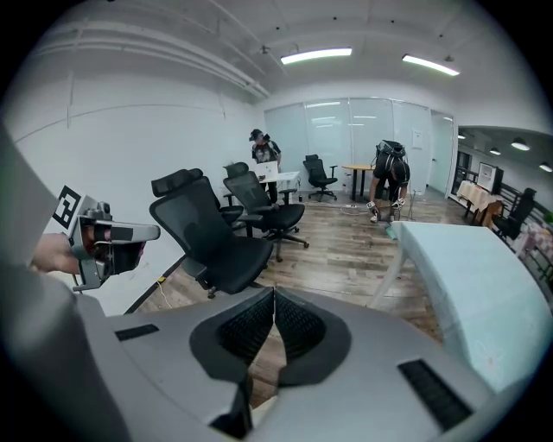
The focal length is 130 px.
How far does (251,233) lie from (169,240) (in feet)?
3.89

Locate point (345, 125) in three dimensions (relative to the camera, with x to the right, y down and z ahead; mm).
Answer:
(1642, -2323, 2437)

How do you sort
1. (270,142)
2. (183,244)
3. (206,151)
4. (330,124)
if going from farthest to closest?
(330,124), (270,142), (206,151), (183,244)

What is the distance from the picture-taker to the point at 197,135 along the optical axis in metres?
1.58

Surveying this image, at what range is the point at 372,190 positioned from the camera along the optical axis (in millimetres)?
1544

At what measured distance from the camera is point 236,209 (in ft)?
5.64

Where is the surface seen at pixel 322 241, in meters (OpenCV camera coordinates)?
(0.593, 0.224, 1.581)

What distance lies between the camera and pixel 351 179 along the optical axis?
112.80 inches

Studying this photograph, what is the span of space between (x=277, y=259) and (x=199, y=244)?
809 mm

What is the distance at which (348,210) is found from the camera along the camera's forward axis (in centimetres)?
221.3

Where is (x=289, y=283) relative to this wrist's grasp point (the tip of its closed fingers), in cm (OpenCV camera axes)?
(13.0, 50.3, 103.2)

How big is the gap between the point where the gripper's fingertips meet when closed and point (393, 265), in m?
0.80

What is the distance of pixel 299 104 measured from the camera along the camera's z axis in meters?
2.51

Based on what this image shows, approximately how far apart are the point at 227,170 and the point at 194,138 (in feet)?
3.27

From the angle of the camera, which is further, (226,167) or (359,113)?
(359,113)

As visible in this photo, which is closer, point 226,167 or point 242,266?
point 242,266

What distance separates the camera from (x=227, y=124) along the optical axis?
2.10 meters

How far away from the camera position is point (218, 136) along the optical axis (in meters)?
1.95

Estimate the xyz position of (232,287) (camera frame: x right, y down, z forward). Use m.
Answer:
(-0.246, 0.365, 0.685)

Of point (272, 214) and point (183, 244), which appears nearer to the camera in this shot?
point (183, 244)

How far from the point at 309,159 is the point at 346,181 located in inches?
41.77

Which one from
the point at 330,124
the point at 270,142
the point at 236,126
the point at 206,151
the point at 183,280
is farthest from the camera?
the point at 330,124

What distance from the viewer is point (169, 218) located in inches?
30.33

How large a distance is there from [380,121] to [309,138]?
180.9cm

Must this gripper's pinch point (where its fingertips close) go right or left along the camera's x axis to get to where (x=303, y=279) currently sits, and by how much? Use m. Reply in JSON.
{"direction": "right", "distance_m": 0.270}

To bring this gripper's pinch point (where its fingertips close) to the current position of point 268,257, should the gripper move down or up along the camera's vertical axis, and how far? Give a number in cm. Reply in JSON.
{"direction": "down", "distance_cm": 19.2}

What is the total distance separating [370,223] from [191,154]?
2.85 m
